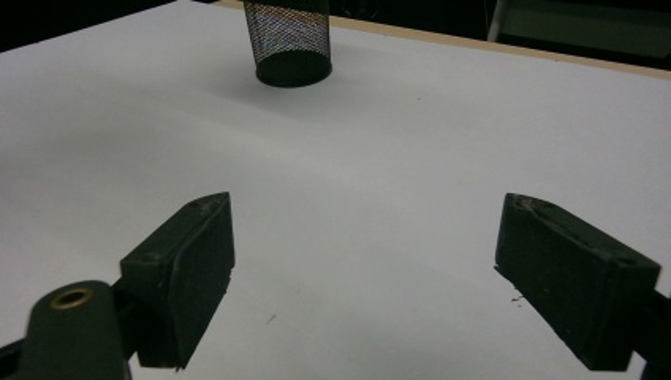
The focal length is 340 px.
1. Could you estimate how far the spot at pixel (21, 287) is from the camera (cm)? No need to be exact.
19 cm
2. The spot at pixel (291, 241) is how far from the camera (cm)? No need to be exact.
21 cm
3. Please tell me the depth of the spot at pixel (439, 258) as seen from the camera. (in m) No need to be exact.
0.19 m
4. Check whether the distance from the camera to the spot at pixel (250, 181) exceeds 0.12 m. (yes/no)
yes
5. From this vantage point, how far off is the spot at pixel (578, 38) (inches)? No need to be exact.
54 in
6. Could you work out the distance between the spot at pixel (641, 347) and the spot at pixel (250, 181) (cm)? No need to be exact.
22 cm
